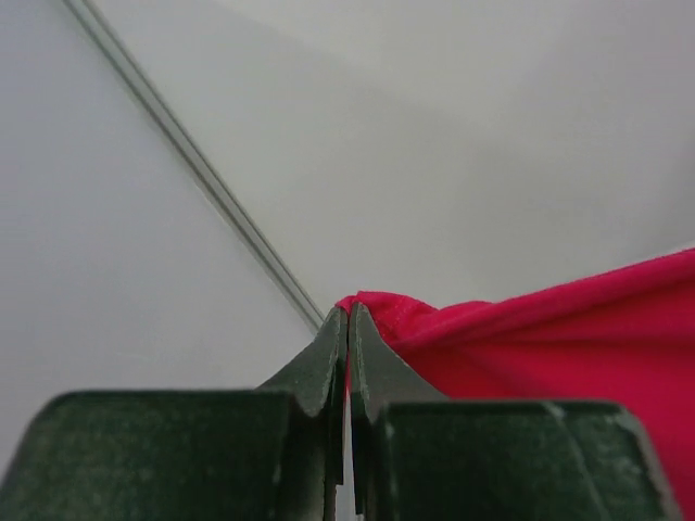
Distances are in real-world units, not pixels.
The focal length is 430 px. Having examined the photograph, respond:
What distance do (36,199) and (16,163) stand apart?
3.8cm

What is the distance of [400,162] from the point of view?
69.0 cm

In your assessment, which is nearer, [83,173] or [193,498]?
[193,498]

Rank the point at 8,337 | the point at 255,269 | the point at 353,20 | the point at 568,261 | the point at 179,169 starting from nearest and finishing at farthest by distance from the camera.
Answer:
1. the point at 8,337
2. the point at 353,20
3. the point at 179,169
4. the point at 255,269
5. the point at 568,261

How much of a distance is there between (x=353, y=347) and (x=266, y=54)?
0.599m

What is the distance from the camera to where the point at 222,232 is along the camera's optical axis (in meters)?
0.701

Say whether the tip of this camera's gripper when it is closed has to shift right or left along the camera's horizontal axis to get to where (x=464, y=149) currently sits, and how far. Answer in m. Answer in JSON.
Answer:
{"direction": "right", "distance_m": 0.178}

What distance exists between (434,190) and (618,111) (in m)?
0.298

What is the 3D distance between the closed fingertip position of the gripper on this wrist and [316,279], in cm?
68.7

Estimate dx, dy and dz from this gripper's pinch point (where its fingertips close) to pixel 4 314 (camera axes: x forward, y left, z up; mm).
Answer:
(209, 296, -26)

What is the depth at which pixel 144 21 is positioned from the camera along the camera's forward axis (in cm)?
57.6

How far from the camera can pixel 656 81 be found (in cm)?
61.5

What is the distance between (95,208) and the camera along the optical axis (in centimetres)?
48.4

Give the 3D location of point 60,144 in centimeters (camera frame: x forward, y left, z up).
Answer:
(47.4, 33.0, 13.2)

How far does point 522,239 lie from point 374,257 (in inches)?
10.82

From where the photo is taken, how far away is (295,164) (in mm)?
695

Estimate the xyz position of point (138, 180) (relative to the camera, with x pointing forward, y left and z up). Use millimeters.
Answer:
(568, 289, 109)

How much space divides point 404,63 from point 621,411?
0.646 meters

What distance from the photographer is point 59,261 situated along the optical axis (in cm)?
42.0

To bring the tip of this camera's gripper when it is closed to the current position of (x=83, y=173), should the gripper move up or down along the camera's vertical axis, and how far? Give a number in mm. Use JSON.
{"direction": "up", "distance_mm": 122}

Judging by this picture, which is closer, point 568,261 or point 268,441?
point 268,441

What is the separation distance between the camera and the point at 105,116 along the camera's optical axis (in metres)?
0.555

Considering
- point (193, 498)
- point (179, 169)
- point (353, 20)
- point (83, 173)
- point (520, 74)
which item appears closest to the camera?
point (193, 498)

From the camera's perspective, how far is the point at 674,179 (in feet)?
2.314

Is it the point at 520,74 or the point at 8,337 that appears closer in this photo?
the point at 8,337

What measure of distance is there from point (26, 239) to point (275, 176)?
1.237 ft

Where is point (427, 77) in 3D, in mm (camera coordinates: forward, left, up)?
(616, -107, 268)
